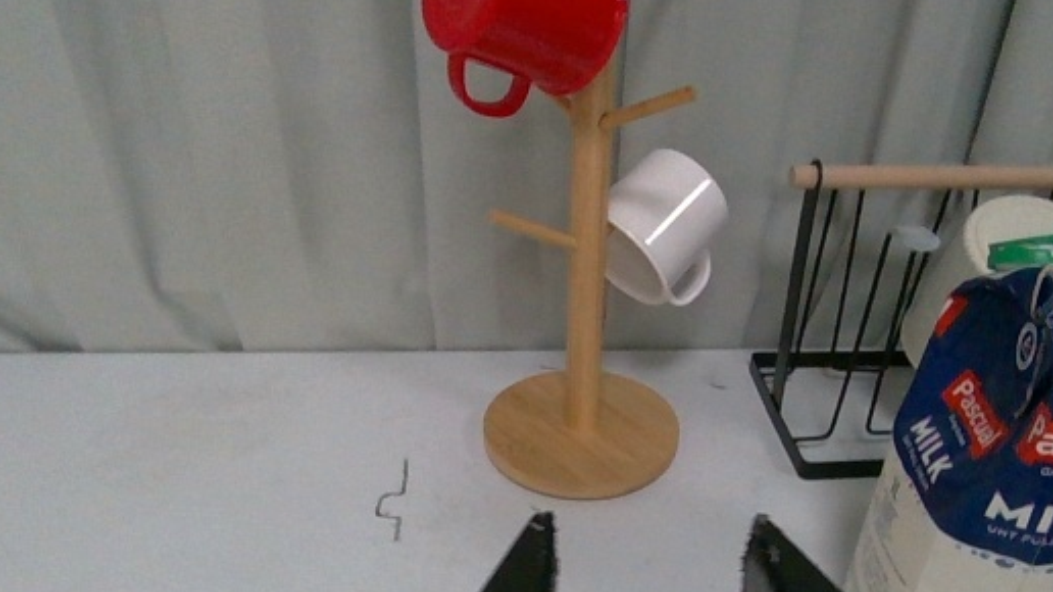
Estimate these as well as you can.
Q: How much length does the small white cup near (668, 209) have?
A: about 9.1 centimetres
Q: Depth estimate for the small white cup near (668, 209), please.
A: about 46.4 centimetres
